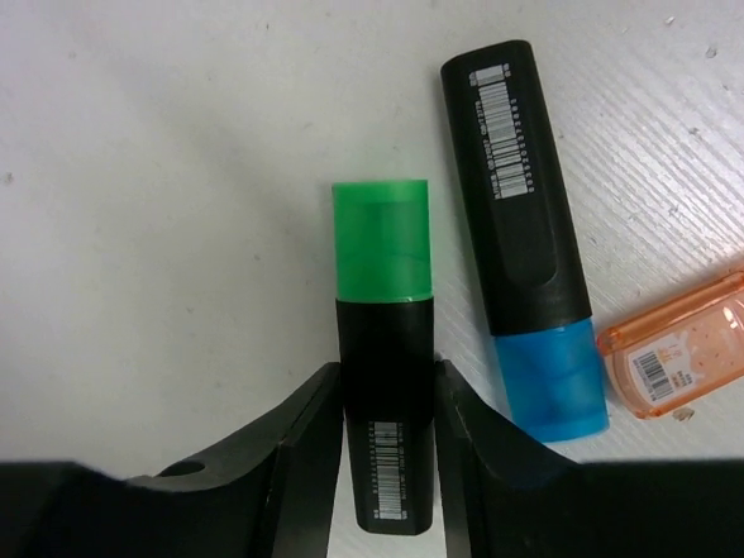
Prompt: If you stood beside the camera facing the same way as the lens, which side is the blue cap at (552, 366) on, left or right?
A. left
B. right
Response: B

Prompt: Which side, right or left, should the arm veer to deliberately nudge the blue cap at (552, 366)?
A. right
B. left
Response: A

